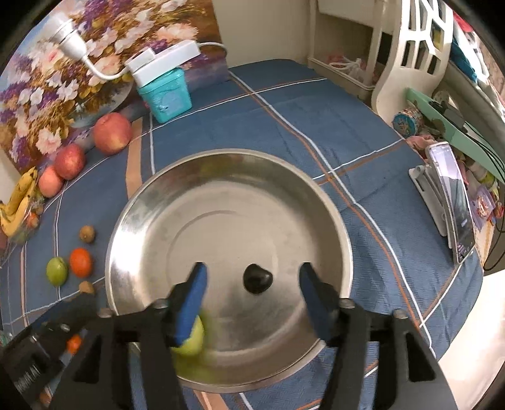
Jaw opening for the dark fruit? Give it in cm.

2.4 cm

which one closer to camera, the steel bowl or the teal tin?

the steel bowl

